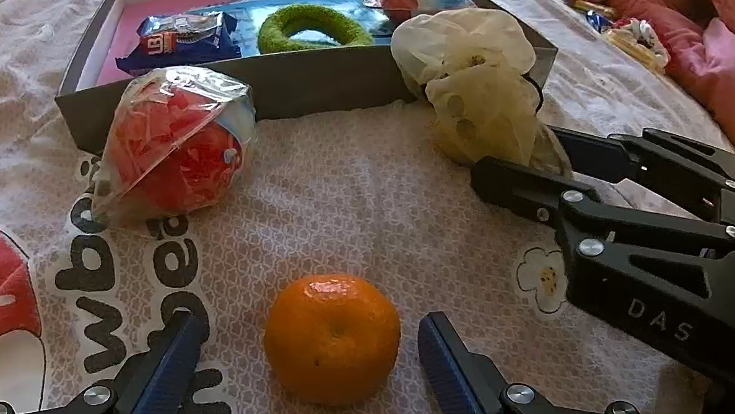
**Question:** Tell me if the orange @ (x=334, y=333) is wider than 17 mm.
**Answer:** yes

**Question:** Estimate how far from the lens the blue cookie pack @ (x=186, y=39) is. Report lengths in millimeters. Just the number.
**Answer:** 184

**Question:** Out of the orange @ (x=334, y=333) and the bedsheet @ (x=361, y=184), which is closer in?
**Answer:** orange

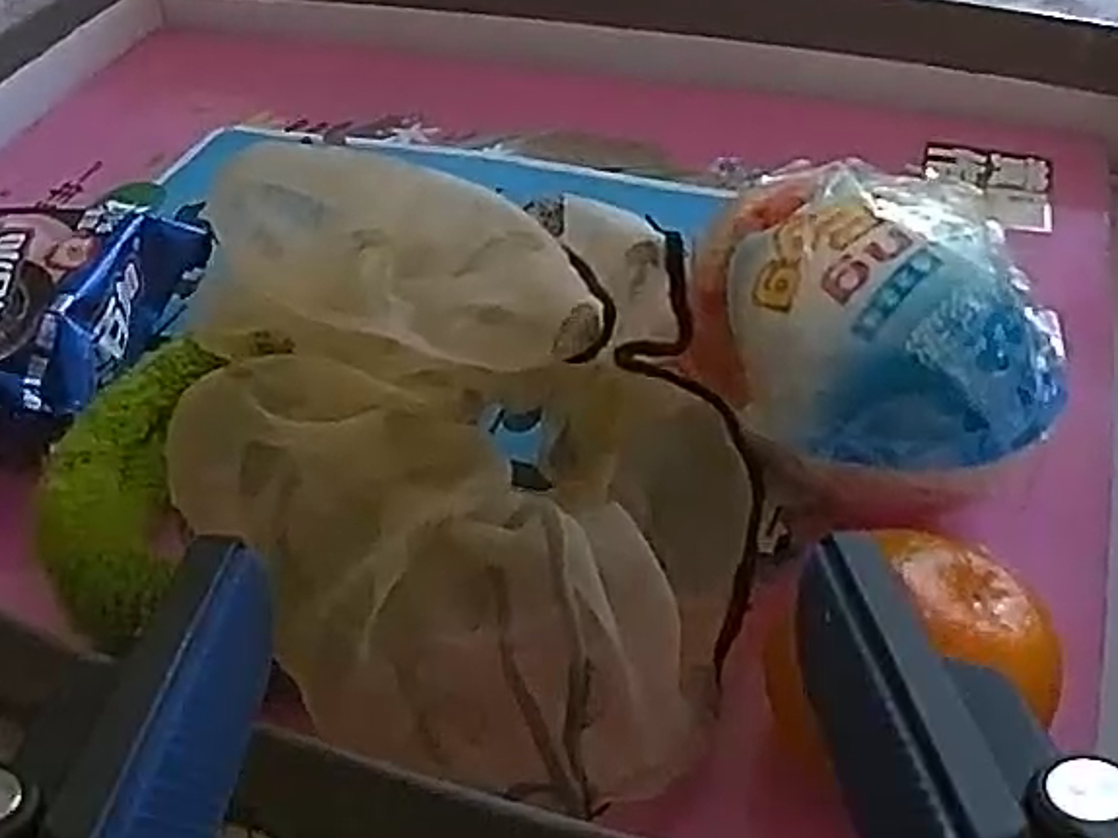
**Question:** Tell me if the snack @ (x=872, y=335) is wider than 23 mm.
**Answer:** yes

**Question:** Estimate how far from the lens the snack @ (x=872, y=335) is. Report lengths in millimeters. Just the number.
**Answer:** 160

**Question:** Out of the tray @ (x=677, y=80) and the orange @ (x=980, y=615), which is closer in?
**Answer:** orange

